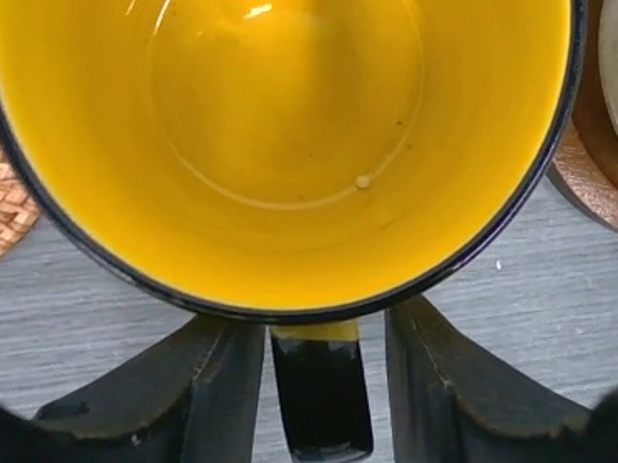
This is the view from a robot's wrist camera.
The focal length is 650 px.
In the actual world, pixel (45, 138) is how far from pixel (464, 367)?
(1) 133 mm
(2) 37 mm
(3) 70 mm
(3)

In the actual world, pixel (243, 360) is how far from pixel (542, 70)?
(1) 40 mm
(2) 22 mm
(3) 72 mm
(3)

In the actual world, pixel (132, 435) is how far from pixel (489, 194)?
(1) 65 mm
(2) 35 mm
(1)

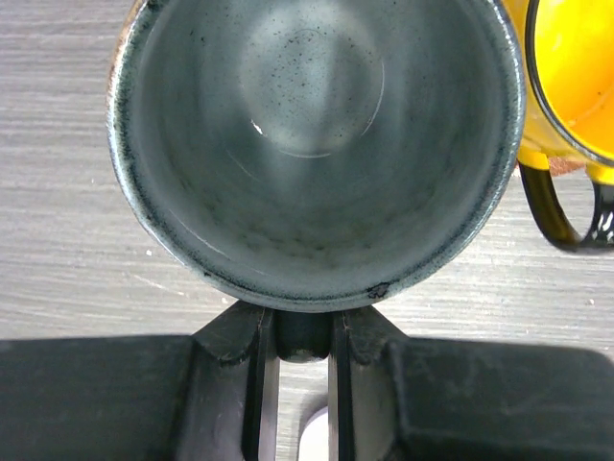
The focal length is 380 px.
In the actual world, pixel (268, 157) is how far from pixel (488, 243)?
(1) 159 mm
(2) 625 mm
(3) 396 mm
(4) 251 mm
(1)

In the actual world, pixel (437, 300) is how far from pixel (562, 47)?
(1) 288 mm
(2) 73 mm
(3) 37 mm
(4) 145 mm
(4)

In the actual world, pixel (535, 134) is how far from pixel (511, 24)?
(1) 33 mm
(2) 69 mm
(2)

